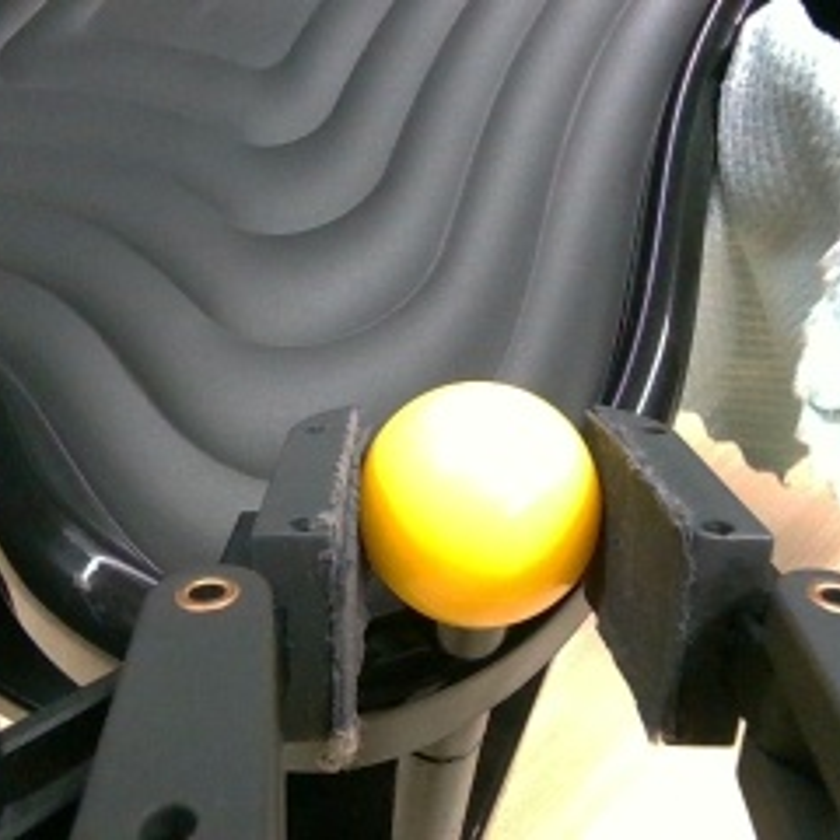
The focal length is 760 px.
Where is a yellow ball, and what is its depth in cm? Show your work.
Pixel: (477, 505)
Endpoints: (481, 383), (481, 628)
Span in pixels = 628 - 383 = 245 px
Real span ≈ 3.0 cm
Depth = focal length × real span / span in pixels = 760 × 3.0 / 245 = 9.3 cm
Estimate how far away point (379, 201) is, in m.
0.175
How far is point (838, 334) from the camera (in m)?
0.159
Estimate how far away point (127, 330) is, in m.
0.156
